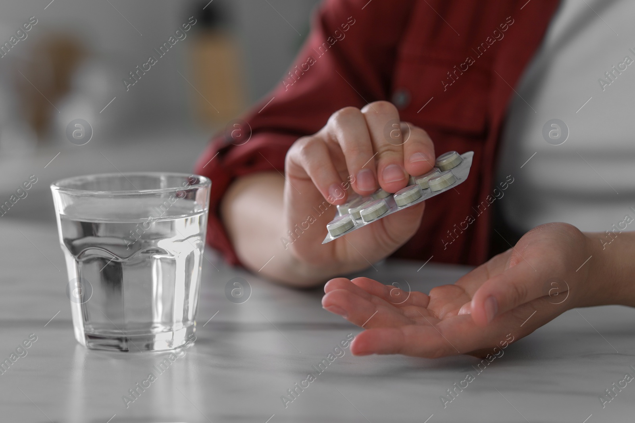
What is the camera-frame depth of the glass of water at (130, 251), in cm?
101.4
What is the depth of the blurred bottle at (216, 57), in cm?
322.9
